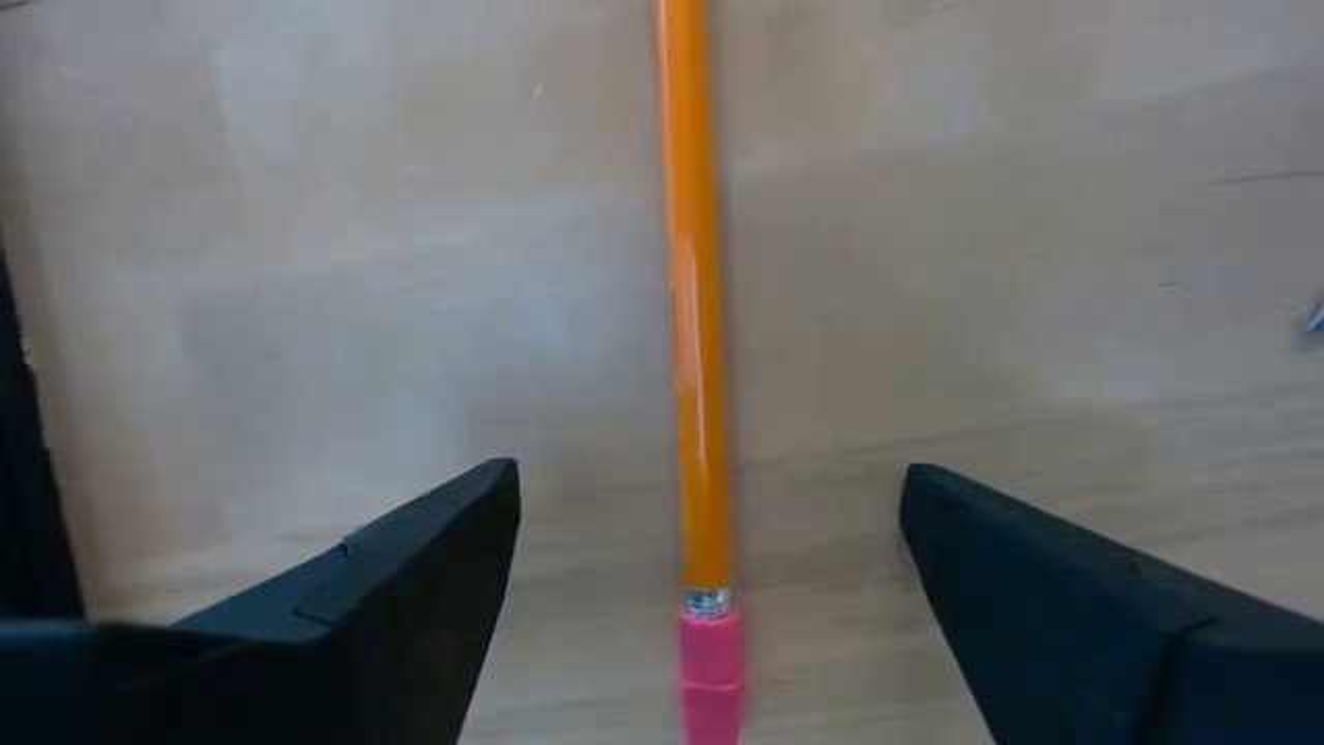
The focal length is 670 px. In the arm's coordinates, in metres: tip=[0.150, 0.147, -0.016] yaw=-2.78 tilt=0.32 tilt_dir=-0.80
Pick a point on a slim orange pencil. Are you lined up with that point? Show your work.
Slim orange pencil: pixel (694, 311)
Going straight down, the gripper lands at: (729, 496)
Error right in the picture ~ -0.006 m
Error up in the picture ~ 0.030 m
Picture right, in the arm's axes = (cos(yaw), sin(yaw)) = (cos(-2.78), sin(-2.78)) = (-0.935, -0.354)
Picture up, in the arm's axes = (-sin(yaw), cos(yaw)) = (0.354, -0.935)
Move = error right * picture right + error up * picture up = -0.006 * (-0.935, -0.354) + 0.030 * (0.354, -0.935) = (0.016, -0.026) m
New position = tip + move = (0.150, 0.147) + (0.016, -0.026) = (0.166, 0.121) m
Length of the move = sqrt(0.016**2 + (-0.026)**2) = 0.031 m
Lined up (within 0.02 m)? 0.031 >= 0.02, so no
